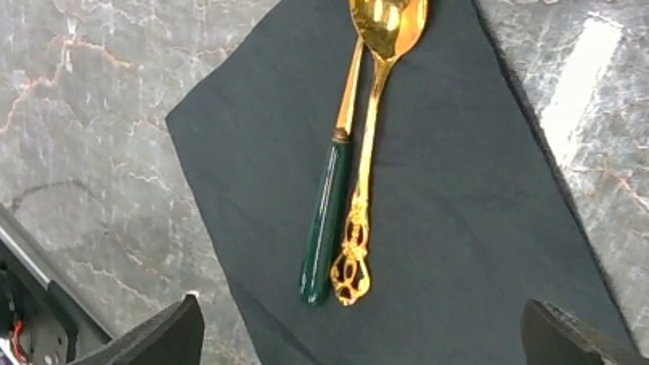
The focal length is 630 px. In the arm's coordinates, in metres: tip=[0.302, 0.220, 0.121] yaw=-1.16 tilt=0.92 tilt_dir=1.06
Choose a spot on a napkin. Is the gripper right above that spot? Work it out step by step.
Napkin: at (477, 245)
Going straight down, the gripper lands at: (541, 244)
Error right in the picture ≈ -0.027 m
Error up in the picture ≈ -0.004 m
Picture right, in the arm's axes = (cos(yaw), sin(yaw)) = (cos(-1.16), sin(-1.16)) = (0.399, -0.917)
Picture up, in the arm's axes = (-sin(yaw), cos(yaw)) = (0.917, 0.399)
Move = error right * picture right + error up * picture up = -0.027 * (0.399, -0.917) + (-0.004) * (0.917, 0.399) = (-0.014, 0.023) m
New position = tip + move = (0.302, 0.220) + (-0.014, 0.023) = (0.288, 0.243) m
Length of the move = sqrt((-0.014)^2 + 0.023^2) = 0.027 m
Lined up (within 0.02 m)? 0.027 >= 0.02, so no
